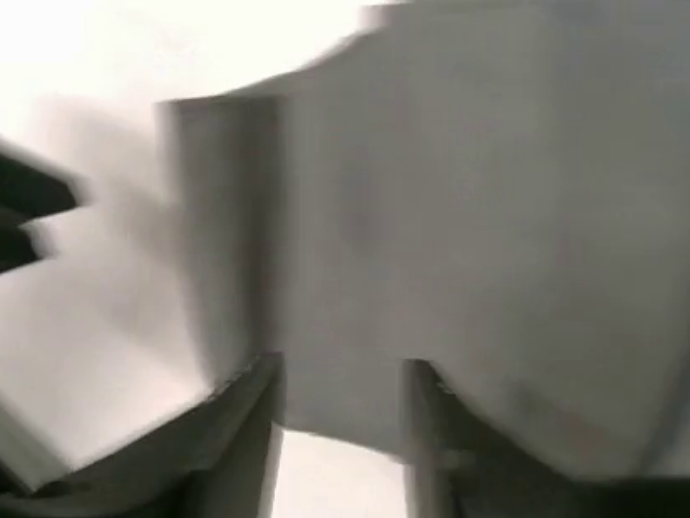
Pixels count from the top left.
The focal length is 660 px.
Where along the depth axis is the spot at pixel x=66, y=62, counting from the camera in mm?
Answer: 487 millimetres
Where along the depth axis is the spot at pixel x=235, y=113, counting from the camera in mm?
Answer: 351 millimetres
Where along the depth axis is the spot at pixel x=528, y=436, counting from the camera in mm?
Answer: 280 millimetres
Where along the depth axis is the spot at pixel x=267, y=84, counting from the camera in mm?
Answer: 389 millimetres
